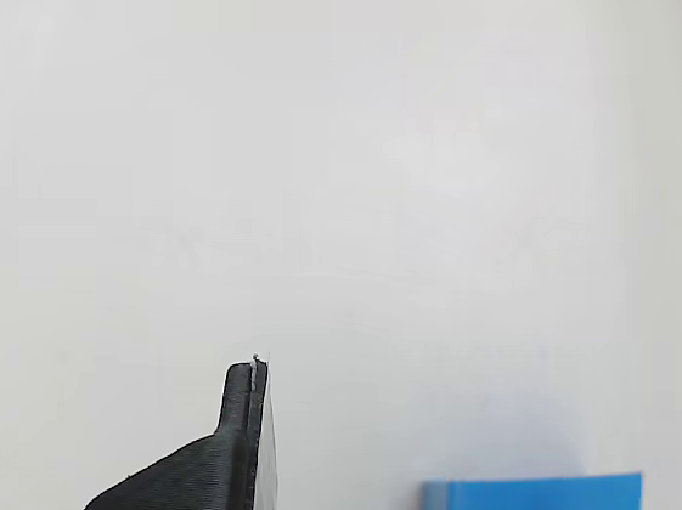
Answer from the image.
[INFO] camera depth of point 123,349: 24.5 centimeters
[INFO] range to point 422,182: 26.3 centimeters
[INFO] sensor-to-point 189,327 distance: 24.8 centimeters
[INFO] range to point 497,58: 27.7 centimeters
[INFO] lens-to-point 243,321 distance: 24.9 centimeters
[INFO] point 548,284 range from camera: 25.4 centimeters
